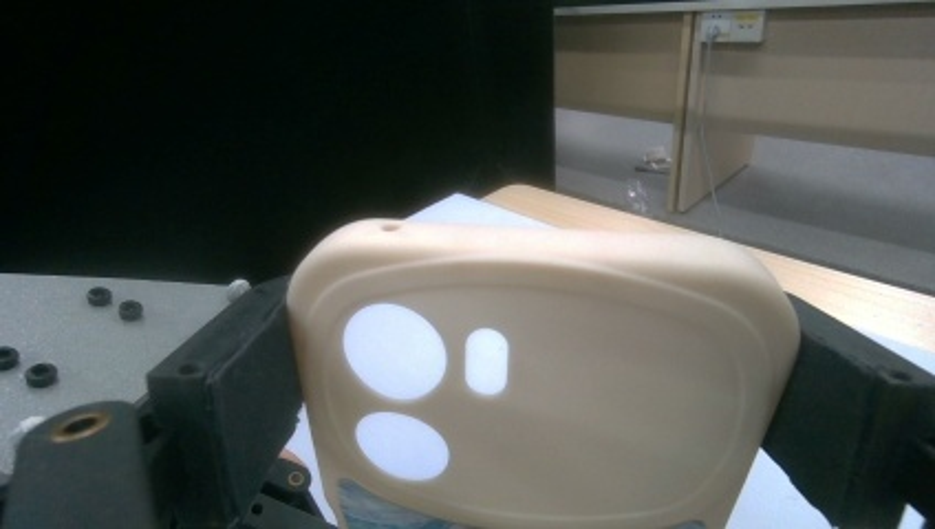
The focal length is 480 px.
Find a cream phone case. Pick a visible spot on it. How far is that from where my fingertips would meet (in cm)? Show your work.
Where the fingertips would meet: at (505, 302), depth ≈ 11.2 cm
Cream phone case: at (543, 369), depth ≈ 7.9 cm
Ahead = object depth - fingertip depth = 7.9 - 11.2 = -3.3 cm
Right of the fingertips ≈ 0.4 cm
Down from the fingertips ≈ 0.9 cm
Straight-line distance = sqrt(ahead^2 + right^2 + down^2) = sqrt((-3.3)^2 + 0.4^2 + 0.9^2) = 3.4 cm
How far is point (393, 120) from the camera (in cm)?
120.8
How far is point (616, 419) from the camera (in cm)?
8.0
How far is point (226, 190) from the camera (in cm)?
84.6
